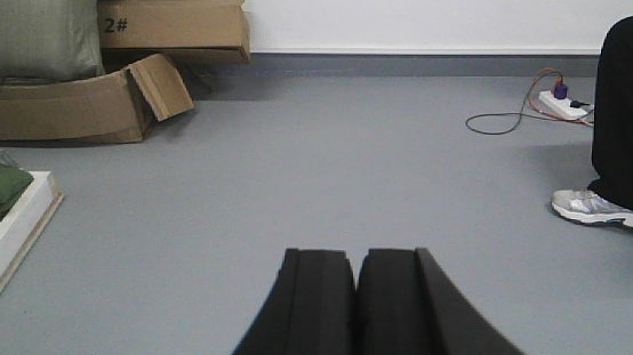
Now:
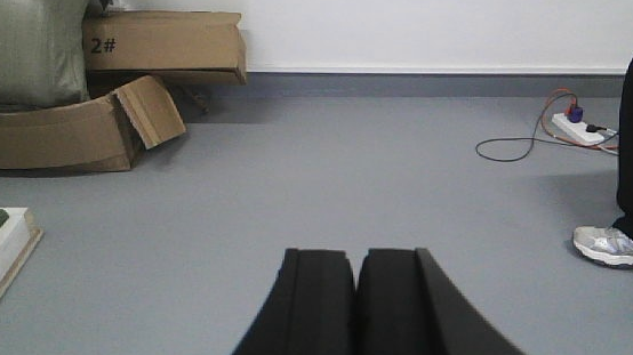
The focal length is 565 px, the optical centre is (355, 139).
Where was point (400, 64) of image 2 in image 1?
[395, 45]
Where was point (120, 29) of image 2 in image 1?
[131, 9]
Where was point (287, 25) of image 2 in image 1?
[288, 8]
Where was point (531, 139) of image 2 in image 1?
[519, 114]
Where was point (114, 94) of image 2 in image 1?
[128, 69]
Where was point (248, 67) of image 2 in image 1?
[252, 48]
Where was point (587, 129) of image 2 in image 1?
[571, 105]
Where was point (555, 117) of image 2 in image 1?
[542, 94]
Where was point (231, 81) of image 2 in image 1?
[236, 60]
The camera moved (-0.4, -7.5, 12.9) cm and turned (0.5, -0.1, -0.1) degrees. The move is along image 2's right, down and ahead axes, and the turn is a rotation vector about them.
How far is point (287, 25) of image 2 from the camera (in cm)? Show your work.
In image 1: (288, 8)
Lens distortion: small
With the camera's turn undone = (288, 8) rotated by (-0.5, 0.1, 0.1) degrees = (289, 13)
Shift in y = 13 − 25 = -12 px
Pixels from centre = 13 − 139 = -126 px
Depth = (focal length × move down − pixels from centre × move ahead) / shift = (565 × (-7.5) − (-126) × 12.9) / (-12) = (-4237.5 − (-1625.4)) / (-12) = -2612.1 / (-12) = 217.7 cm
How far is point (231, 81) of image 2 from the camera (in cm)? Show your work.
In image 1: (236, 60)
Lens distortion: small
With the camera's turn undone = (236, 60) rotated by (-0.5, 0.1, 0.1) degrees = (237, 65)
Shift in y = 65 − 81 = -16 px
Pixels from centre = 65 − 139 = -74 px
Depth = (focal length × move down − pixels from centre × move ahead) / shift = (565 × (-7.5) − (-74) × 12.9) / (-16) = (-4237.5 − (-954.6)) / (-16) = -3282.9 / (-16) = 205.2 cm
